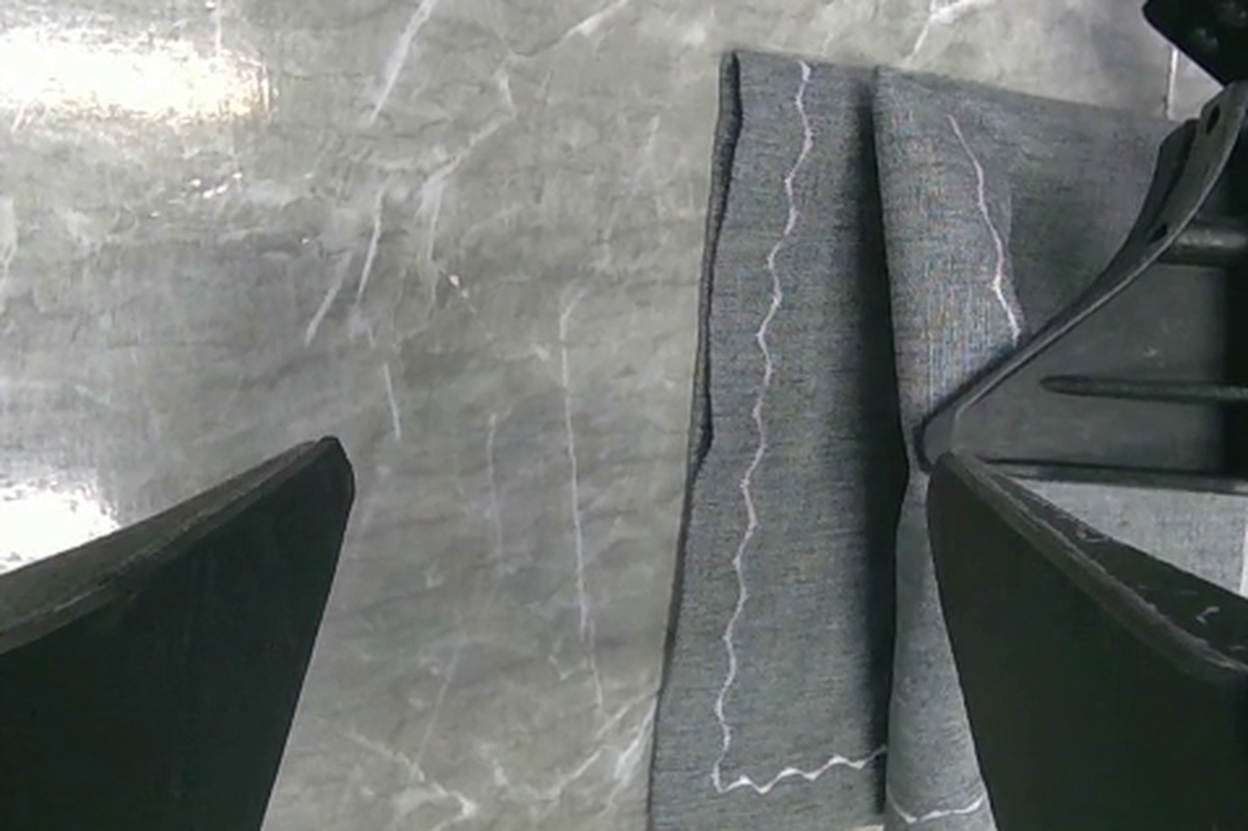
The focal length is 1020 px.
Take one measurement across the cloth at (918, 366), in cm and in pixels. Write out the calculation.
Actual span ≈ 24.8 cm
Opposite edges: (872, 821), (947, 82)
Span in pixels = sqrt((947 - 872)^2 + (821 - 82)^2) = 743 px
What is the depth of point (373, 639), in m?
0.27
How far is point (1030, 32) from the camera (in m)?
0.33
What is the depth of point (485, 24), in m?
0.26
